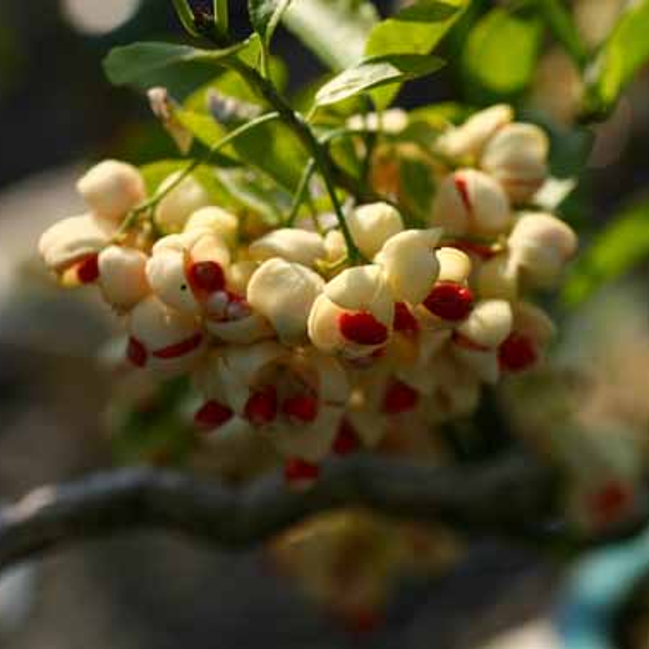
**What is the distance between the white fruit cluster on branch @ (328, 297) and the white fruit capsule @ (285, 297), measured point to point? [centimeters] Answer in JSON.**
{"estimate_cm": 0.5}

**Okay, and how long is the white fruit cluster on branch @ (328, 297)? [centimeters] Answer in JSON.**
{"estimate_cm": 5.5}

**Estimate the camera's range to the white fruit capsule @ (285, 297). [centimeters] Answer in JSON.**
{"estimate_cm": 23.2}

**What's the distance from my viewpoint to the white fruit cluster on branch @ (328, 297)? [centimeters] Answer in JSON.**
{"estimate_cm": 23.0}

